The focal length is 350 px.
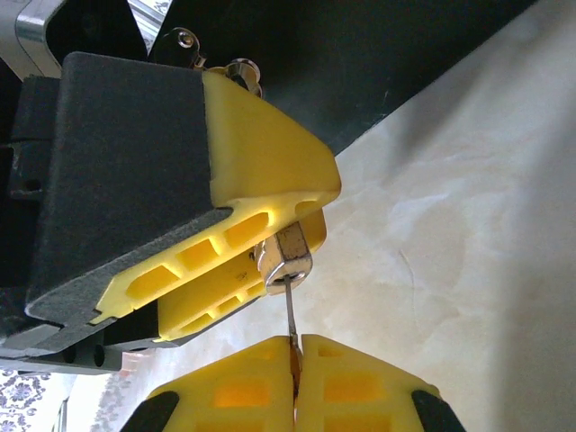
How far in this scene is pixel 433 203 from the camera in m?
0.11

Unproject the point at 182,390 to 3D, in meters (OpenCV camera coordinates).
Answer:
(-0.020, 0.032, 0.064)

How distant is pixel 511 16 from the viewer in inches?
4.08

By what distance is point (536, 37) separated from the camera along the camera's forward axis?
0.315 feet

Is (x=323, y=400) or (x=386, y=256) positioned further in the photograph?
(x=386, y=256)

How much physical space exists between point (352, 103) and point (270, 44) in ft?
0.13

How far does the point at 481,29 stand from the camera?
4.22 inches

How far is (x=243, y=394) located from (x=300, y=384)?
0.044 feet

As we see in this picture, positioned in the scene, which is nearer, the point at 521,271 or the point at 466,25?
the point at 521,271

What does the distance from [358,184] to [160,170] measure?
0.297 feet

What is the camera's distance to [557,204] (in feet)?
0.25

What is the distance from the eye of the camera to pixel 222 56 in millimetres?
111

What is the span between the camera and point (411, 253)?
0.350 feet

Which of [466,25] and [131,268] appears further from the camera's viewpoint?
[466,25]

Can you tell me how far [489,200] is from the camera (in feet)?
0.30

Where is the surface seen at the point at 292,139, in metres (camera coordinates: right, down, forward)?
(0.001, -0.018, 0.084)

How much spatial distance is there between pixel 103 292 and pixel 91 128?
3.2 centimetres

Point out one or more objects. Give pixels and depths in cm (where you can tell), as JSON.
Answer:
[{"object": "key", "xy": [290, 317]}, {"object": "padlock", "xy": [283, 257], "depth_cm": 8.5}]
